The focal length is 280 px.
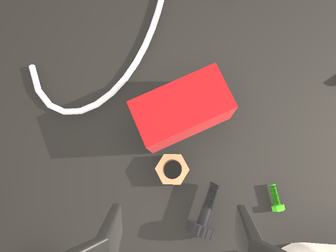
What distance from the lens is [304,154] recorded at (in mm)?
243

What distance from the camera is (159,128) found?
0.213 metres

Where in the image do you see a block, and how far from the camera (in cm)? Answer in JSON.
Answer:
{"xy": [182, 107], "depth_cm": 21.5}

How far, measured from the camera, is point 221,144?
0.818 ft

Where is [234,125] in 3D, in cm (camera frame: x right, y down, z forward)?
(6.1, -0.1, 25.2)

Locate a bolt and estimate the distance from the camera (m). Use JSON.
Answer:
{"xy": [204, 216], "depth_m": 0.222}

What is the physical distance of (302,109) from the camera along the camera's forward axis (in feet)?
0.822

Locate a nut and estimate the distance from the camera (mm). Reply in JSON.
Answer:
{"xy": [161, 169], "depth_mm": 235}

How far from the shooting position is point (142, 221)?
0.241 meters

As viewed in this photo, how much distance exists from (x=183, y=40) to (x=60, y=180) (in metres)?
0.177

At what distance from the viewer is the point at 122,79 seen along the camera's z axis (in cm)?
26.2

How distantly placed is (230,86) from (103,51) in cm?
12.9

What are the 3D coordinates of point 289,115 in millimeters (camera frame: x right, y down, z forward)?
(112, -10, 250)

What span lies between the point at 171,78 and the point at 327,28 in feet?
0.521

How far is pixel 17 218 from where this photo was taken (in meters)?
0.249

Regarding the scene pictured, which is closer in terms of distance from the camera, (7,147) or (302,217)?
(302,217)

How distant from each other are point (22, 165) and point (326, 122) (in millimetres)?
282

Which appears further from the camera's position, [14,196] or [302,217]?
[14,196]

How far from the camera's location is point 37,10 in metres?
0.289
